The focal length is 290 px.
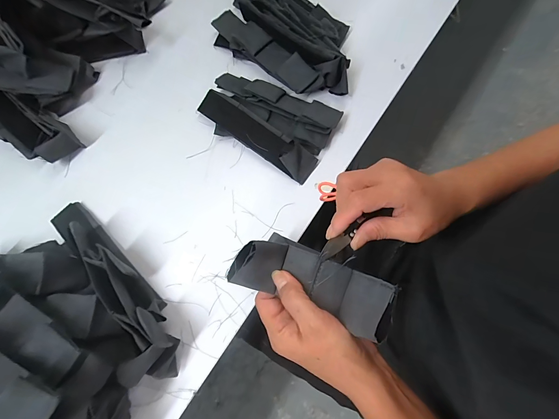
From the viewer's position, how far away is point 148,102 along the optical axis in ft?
1.55

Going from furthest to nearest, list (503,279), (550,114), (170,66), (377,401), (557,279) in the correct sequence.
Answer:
(550,114), (170,66), (377,401), (503,279), (557,279)

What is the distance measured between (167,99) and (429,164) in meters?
1.15

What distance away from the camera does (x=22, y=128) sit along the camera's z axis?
0.42 m

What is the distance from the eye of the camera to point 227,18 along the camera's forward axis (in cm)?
48.7

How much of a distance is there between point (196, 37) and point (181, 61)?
0.06 m

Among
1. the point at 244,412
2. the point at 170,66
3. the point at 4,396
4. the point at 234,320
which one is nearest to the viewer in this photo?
the point at 4,396

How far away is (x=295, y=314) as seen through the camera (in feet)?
0.74

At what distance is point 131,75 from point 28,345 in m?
0.41

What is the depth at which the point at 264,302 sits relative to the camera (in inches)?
9.99

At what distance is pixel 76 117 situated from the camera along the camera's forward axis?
1.517 feet

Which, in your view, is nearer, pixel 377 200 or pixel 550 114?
pixel 377 200

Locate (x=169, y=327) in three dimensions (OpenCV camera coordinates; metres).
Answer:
(-0.144, 0.154, 0.382)

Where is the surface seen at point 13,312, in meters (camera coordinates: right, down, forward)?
(-0.270, 0.104, 0.296)

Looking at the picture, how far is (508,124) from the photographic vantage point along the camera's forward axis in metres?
1.33

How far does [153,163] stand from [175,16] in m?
0.28

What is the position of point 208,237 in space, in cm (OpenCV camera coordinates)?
(-10.1, 4.0, 41.5)

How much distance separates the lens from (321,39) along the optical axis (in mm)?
428

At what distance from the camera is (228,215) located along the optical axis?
423mm

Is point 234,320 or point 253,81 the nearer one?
point 234,320

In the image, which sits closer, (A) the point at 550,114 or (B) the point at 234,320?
(B) the point at 234,320

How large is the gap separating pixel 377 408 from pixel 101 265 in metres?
0.32

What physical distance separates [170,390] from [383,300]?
316 mm
